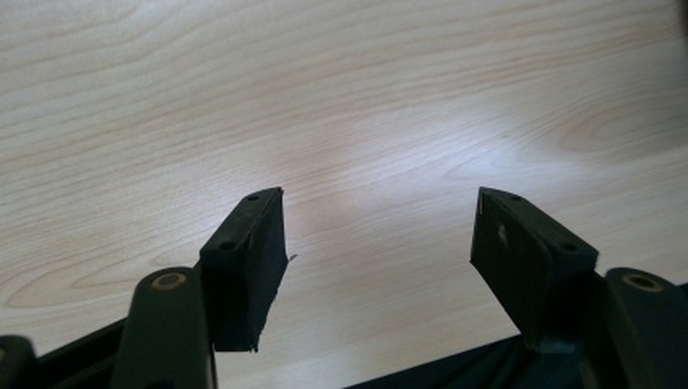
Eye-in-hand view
Operator: Which one is closer to the lens, the spot at <667, 240> or the spot at <633, 286>, in this image? Tell me briefly.
Robot: the spot at <633, 286>
Operator: What's the depth of the spot at <430, 187> in this frame? Answer in a sentence.
Robot: Its depth is about 22.0cm.
Operator: hey which is further back, the spot at <649, 209> or the spot at <463, 68>
Answer in a sentence.
Robot: The spot at <649, 209> is the more distant one.
Operator: Depth reading at the spot at <179, 339>? Tell me briefly.
Robot: 5.5cm, roughly.
Operator: How far does the camera sit from the spot at <88, 229>? Tell me briefly.
Robot: 20.3cm.
Operator: If you stretched a string from the spot at <179, 339> straight to the spot at <430, 187>, how long would it be? Tell me briefly.
Robot: Estimated: 18.6cm.
Operator: How far from the spot at <88, 229> is the spot at <649, 209>? Tell me briefly.
Robot: 36.6cm or so.
